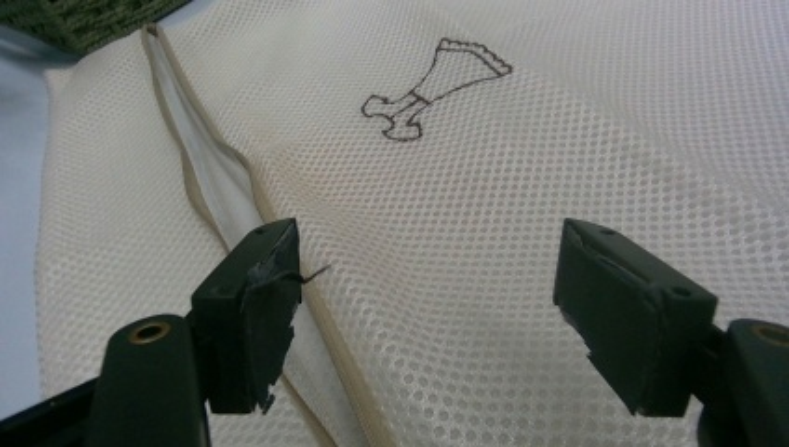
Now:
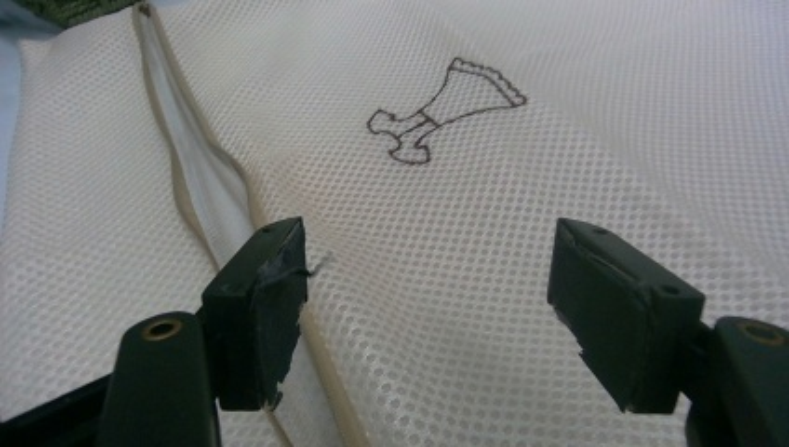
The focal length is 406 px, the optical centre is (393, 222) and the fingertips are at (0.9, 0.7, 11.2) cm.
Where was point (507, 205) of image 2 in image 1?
[497, 168]
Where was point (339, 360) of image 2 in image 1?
[358, 351]
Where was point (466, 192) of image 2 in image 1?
[457, 160]
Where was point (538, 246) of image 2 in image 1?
[538, 211]
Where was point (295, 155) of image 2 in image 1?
[295, 144]
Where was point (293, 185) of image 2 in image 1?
[294, 170]
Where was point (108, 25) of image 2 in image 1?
[120, 47]
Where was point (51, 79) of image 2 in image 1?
[73, 101]
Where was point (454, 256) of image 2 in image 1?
[453, 223]
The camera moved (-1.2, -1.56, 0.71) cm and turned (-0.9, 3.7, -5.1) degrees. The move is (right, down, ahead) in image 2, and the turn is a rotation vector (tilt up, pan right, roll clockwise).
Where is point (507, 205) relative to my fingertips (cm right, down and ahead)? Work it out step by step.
Match in image 1: (497, 168)
Lens distortion: small
With the camera's turn undone = (497, 168) rotated by (0.9, -3.7, 5.1) degrees = (474, 171)
Parallax in y = 171 - 205 = -34 px
Pixels from centre = 171 - 222 = -51 px
Depth = (focal length * move down - pixels from centre * move ahead) / parallax = (406 * (-1.56) - (-51) * 0.71) / (-34) = (-633.36 - (-36.21)) / (-34) = -597.15 / (-34) = 17.6 cm
Right of the camera = (x - centre x) * depth / focal length = (507 - 393) * 17.6 / 406 = 4.9 cm
Down from the camera = (y - centre y) * depth / focal length = (205 - 222) * 17.6 / 406 = -0.7 cm
Offset = (right, down, depth) - fingertips = (4.9, -0.7, 17.6) - (0.9, 0.7, 11.2) = (4.0, -1.4, 6.4) cm
Would the fingertips close on that exact spot? no
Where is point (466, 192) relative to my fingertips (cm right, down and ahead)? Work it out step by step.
Match in image 1: (457, 160)
Lens distortion: small
With the camera's turn undone = (457, 160) rotated by (0.9, -3.7, 5.1) degrees = (436, 159)
Parallax in y = 159 - 192 = -33 px
Pixels from centre = 159 - 222 = -63 px
Depth = (focal length * move down - pixels from centre * move ahead) / parallax = (406 * (-1.56) - (-63) * 0.71) / (-33) = (-633.36 - (-44.73)) / (-33) = -588.63 / (-33) = 17.8 cm
Right of the camera = (x - centre x) * depth / focal length = (466 - 393) * 17.8 / 406 = 3.2 cm
Down from the camera = (y - centre y) * depth / focal length = (192 - 222) * 17.8 / 406 = -1.3 cm
Offset = (right, down, depth) - fingertips = (3.2, -1.3, 17.8) - (0.9, 0.7, 11.2) = (2.3, -2.0, 6.6) cm
Would the fingertips close on that exact spot? no
